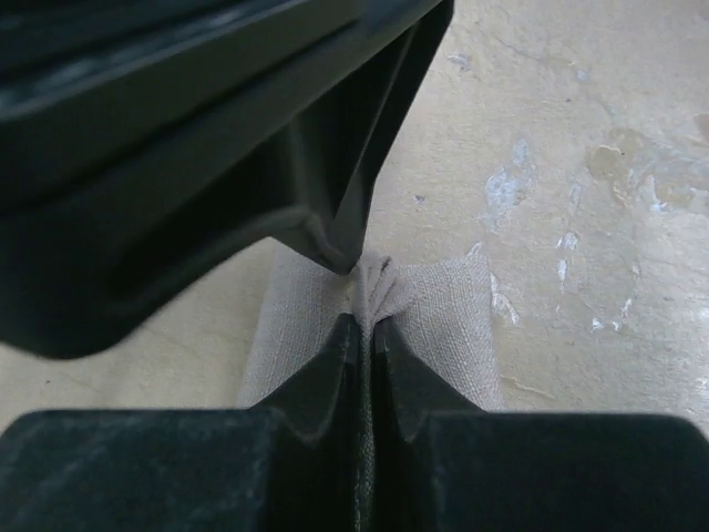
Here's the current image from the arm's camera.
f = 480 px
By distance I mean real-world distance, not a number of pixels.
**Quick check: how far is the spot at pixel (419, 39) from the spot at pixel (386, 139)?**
2.6 cm.

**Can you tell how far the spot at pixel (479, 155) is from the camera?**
18.5 cm.

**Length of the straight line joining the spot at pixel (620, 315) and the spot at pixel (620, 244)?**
2.5 cm.

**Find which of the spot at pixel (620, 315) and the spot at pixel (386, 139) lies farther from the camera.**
The spot at pixel (620, 315).

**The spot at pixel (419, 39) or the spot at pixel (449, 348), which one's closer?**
The spot at pixel (419, 39).

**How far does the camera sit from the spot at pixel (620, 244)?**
15.1 cm.

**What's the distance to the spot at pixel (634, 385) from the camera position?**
13.2 cm.

